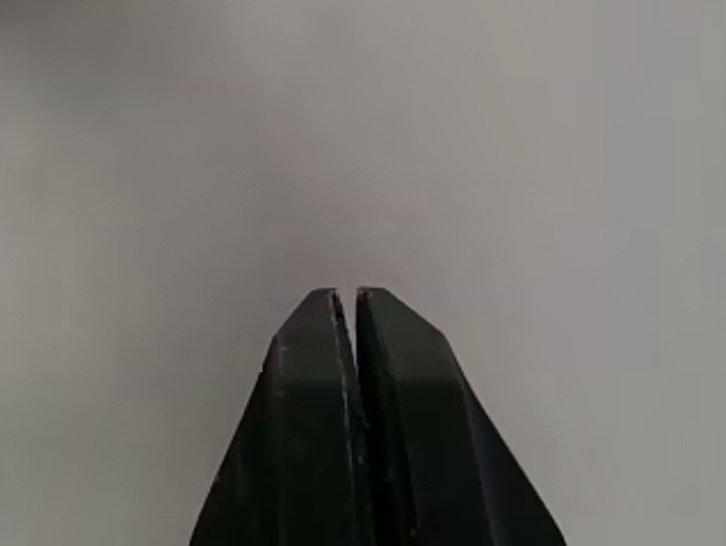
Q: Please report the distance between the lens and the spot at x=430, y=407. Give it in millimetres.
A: about 79 millimetres
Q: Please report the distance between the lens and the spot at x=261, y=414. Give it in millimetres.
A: about 78 millimetres
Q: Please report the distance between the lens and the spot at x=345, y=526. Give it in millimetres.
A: about 69 millimetres
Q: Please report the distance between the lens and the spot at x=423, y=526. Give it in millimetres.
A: about 70 millimetres
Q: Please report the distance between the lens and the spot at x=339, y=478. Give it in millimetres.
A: about 72 millimetres
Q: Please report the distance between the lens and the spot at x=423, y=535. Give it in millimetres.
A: about 69 millimetres
